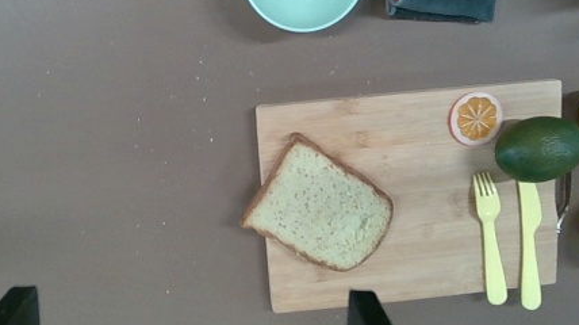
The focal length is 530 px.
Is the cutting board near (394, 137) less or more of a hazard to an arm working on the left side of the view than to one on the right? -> less
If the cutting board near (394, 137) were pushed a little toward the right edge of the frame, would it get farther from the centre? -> yes
